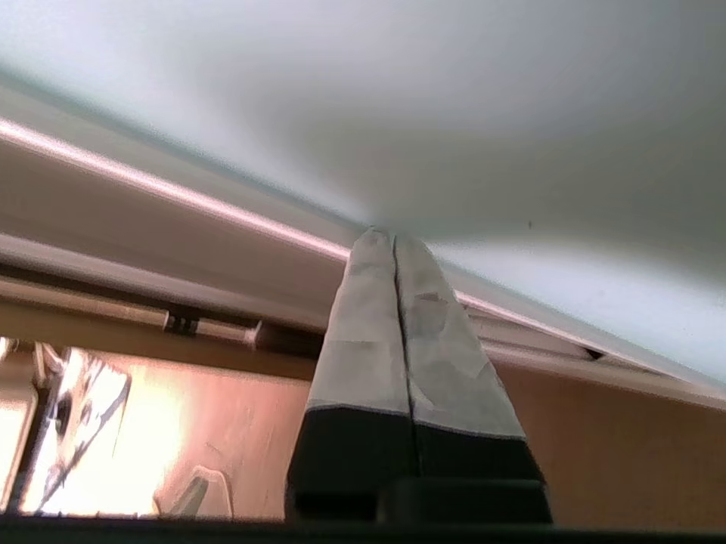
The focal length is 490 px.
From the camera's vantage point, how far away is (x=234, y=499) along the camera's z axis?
5.368 ft

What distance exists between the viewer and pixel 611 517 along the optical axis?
0.851 metres

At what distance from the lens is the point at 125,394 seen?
2.779m

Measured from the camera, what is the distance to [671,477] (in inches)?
31.93

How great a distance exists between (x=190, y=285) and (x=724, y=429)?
2.803 feet

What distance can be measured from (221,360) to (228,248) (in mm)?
227

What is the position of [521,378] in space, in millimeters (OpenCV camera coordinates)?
(326, 220, 1022)

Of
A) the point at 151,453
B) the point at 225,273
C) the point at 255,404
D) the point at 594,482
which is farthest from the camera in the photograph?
the point at 151,453

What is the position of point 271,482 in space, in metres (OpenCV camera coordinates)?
(-0.290, 0.658, 1.515)

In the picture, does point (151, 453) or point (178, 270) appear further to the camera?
point (151, 453)

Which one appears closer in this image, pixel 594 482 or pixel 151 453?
pixel 594 482

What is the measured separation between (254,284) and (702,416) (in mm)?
750

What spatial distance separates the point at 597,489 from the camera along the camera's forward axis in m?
0.878

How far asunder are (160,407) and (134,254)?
1.961 m

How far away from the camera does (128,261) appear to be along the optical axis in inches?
25.23

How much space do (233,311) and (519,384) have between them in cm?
60.1

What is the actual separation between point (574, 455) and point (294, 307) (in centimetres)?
59.3

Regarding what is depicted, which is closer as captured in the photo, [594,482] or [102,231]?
[102,231]

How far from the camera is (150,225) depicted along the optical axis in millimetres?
655

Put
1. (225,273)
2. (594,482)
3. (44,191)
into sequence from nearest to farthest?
(44,191)
(225,273)
(594,482)

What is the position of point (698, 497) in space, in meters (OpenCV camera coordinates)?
(0.525, 0.354, 0.780)

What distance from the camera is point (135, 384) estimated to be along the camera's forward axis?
8.897ft

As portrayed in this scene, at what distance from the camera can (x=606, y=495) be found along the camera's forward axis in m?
0.867
